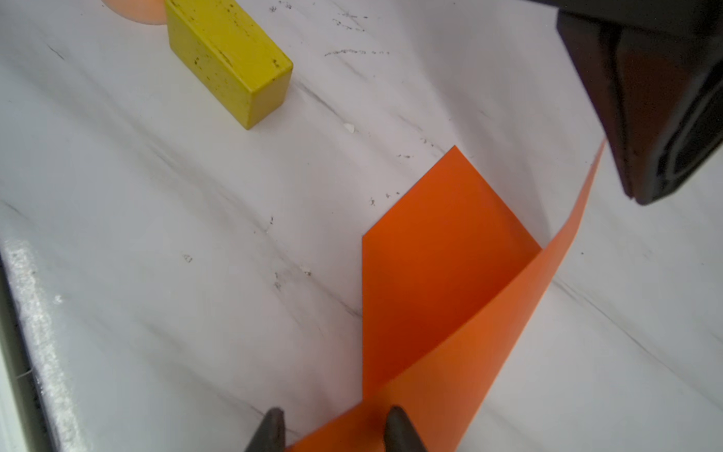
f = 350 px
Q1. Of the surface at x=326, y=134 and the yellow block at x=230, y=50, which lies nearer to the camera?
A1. Should be the yellow block at x=230, y=50.

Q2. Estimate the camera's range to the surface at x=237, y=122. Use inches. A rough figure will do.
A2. Close to 7 inches.

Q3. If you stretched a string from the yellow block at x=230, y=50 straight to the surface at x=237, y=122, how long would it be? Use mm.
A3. Best guess: 34 millimeters.

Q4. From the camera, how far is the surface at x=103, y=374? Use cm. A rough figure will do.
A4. 13 centimeters from the camera.

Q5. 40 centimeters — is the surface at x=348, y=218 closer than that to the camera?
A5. Yes

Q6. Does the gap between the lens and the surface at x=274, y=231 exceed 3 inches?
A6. Yes

